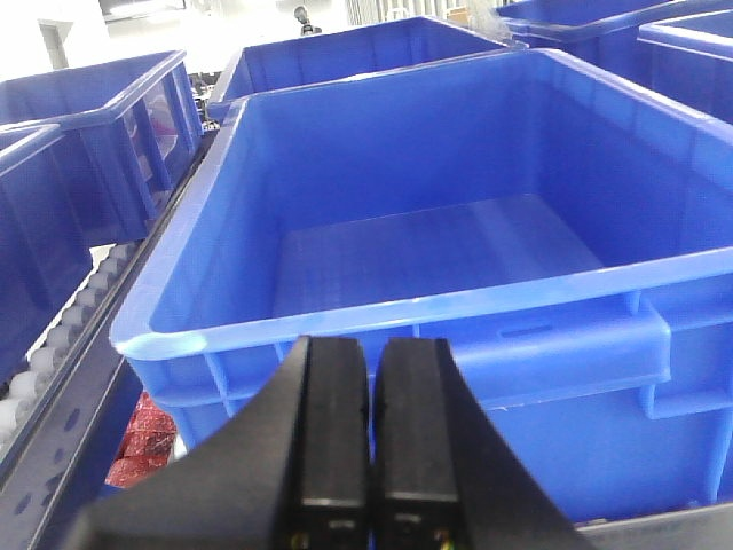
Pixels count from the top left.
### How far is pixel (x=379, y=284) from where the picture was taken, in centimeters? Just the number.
51.8

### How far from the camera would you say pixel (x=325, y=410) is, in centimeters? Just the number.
9.4

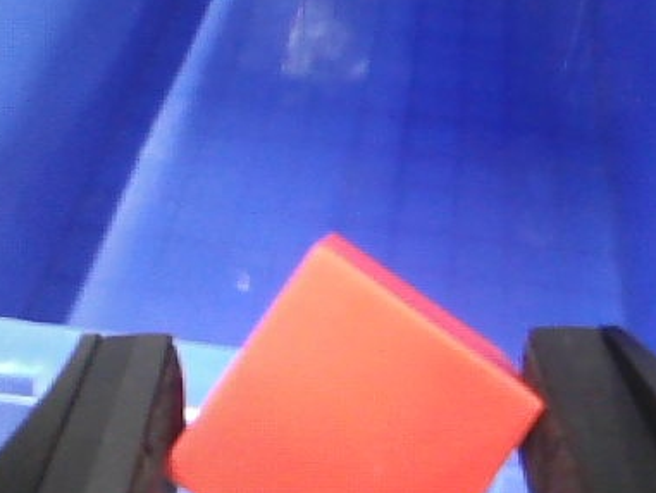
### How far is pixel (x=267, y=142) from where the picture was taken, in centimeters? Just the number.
52.9

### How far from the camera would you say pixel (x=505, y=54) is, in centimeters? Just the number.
58.9

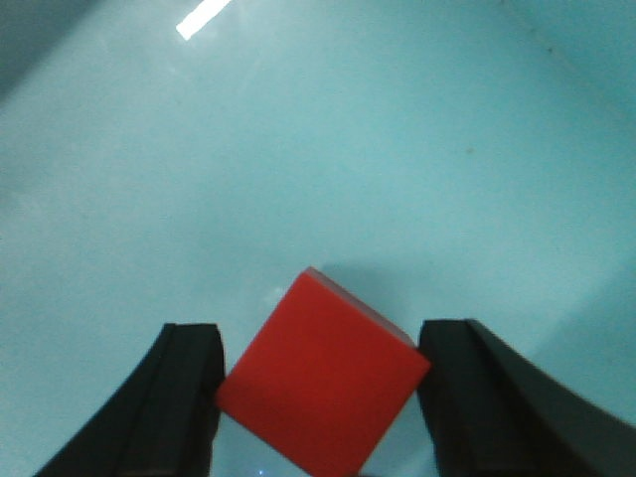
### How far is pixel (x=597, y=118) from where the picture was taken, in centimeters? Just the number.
15.2

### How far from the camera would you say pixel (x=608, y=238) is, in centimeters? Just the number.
14.9

